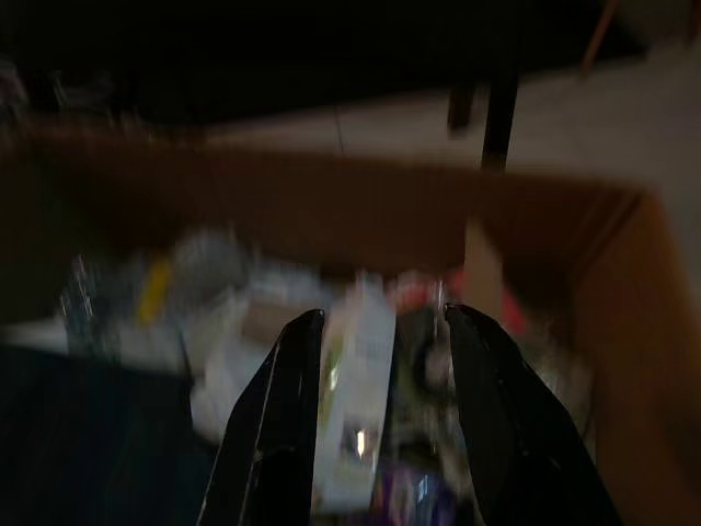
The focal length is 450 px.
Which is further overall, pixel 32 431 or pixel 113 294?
pixel 113 294

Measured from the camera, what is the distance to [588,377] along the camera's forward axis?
262 mm

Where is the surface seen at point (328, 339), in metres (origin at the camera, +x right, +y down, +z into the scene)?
(-0.015, 0.055, 0.297)

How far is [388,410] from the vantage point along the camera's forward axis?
277 mm

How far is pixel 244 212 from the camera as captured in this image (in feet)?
1.141

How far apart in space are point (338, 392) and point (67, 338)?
0.636 ft

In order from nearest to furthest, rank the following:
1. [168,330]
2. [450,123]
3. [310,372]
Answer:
[310,372]
[168,330]
[450,123]

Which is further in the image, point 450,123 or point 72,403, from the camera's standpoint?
point 450,123

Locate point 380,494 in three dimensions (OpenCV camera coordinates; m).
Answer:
(0.017, 0.133, 0.244)

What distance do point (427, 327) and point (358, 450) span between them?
9.2 cm

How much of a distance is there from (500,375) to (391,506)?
0.643 ft

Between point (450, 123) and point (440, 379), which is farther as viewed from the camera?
point (450, 123)

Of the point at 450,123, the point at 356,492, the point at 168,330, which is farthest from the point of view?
the point at 450,123

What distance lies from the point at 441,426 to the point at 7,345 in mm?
279

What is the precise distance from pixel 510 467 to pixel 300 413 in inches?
1.34

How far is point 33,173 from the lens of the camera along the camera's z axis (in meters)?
0.348

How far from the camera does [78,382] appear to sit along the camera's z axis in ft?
0.944

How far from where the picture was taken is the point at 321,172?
0.300 meters

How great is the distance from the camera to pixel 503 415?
0.073 meters

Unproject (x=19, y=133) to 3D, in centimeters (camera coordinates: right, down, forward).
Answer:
(-25.1, -9.4, 33.1)

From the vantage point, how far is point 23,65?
0.374m

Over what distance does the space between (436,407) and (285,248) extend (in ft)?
0.590

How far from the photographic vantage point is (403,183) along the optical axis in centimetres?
29.0
